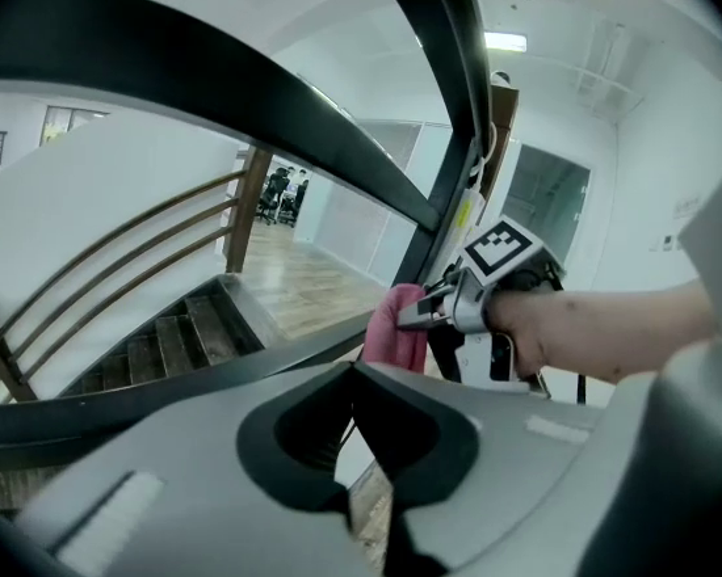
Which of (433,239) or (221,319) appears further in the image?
(221,319)

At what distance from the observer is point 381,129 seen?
231.9 centimetres

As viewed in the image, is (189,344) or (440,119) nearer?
(189,344)

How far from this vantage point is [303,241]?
2.940 meters

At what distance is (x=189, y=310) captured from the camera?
982 mm

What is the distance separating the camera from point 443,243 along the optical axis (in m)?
0.331

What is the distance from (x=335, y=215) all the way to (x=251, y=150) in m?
1.930

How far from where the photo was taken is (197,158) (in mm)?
795

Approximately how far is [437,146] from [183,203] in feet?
8.567

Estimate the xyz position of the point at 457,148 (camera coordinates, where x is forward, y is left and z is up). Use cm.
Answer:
(26.8, -16.4, 22.8)

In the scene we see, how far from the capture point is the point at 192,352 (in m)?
0.898

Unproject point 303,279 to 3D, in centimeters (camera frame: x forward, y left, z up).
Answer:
(174.2, 51.4, 7.3)

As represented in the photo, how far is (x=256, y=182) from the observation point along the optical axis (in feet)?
3.559

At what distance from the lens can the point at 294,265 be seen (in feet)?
6.485

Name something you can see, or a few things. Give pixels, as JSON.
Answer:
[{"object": "cloth", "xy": [390, 329]}]

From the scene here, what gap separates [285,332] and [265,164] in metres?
1.062

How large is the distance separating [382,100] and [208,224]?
288.2cm

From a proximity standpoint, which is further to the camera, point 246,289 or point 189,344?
point 246,289
